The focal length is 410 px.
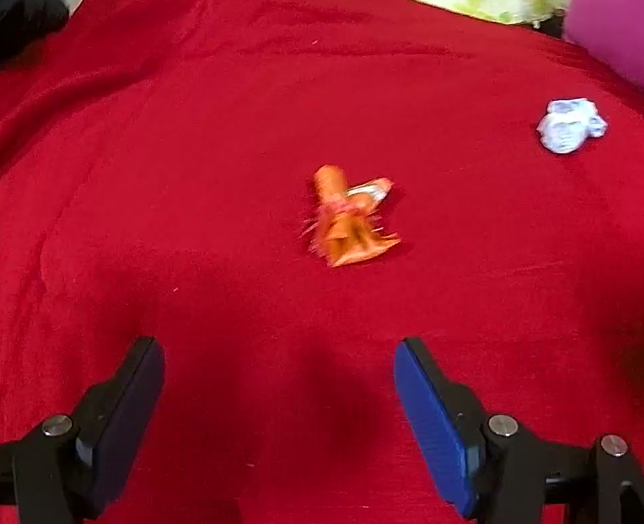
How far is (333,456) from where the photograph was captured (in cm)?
17.7

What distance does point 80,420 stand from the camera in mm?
71

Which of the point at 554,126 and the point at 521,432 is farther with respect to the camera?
the point at 554,126

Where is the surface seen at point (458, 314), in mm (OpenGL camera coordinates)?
(77, -30, -222)

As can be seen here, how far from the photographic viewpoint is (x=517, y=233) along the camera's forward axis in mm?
258

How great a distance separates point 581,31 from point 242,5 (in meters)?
0.570

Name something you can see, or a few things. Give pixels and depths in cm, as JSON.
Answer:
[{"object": "pale blue-white crumpled wrapper", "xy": [569, 124], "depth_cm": 30.5}, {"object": "red blanket", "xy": [210, 151], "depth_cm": 31.6}, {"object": "orange crumpled wrapper", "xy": [346, 222], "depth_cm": 24.4}]

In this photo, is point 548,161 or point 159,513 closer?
point 159,513

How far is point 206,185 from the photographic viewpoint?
0.289m

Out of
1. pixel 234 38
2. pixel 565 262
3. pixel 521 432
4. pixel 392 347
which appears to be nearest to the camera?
pixel 521 432

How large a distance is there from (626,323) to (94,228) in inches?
14.28

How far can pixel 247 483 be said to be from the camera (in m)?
0.169

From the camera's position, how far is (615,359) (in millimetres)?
193

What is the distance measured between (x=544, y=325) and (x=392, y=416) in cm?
10.4

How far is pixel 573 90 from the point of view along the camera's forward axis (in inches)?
16.06

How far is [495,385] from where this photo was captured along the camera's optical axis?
0.192 meters

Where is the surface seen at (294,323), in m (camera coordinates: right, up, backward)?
(-0.014, -0.033, -0.220)
